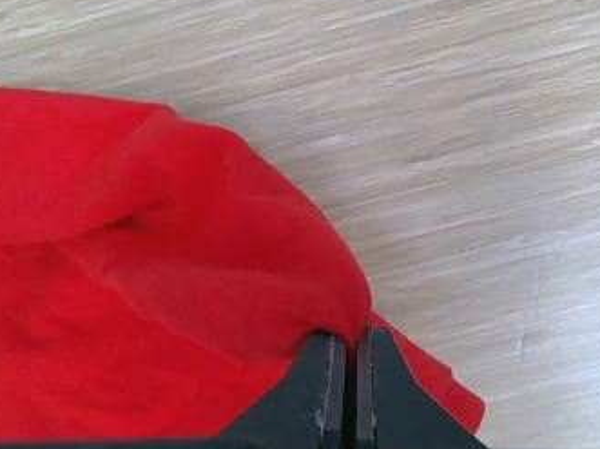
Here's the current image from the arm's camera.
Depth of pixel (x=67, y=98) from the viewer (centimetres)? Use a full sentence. In this image, the depth of pixel (x=67, y=98) is roughly 34.3 cm.
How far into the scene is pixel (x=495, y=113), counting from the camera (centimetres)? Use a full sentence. Pixel (x=495, y=113) is at a depth of 33.6 cm.
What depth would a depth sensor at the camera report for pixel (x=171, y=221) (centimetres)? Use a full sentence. Pixel (x=171, y=221) has a depth from the camera of 32.0 cm.
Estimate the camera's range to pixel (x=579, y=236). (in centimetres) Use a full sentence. The picture puts pixel (x=579, y=236) at a depth of 32.4 cm.
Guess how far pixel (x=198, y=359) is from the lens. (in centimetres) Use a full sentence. The camera sees pixel (x=198, y=359) at a depth of 34.0 cm.
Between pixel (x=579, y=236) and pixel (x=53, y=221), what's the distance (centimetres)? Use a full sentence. The actual distance between pixel (x=579, y=236) and pixel (x=53, y=221) is close to 24.2 cm.
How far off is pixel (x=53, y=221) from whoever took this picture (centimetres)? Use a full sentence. Along the camera's viewing axis, pixel (x=53, y=221) is 33.2 cm out.
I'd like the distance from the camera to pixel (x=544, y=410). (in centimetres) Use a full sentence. The depth of pixel (x=544, y=410) is 31.9 cm.
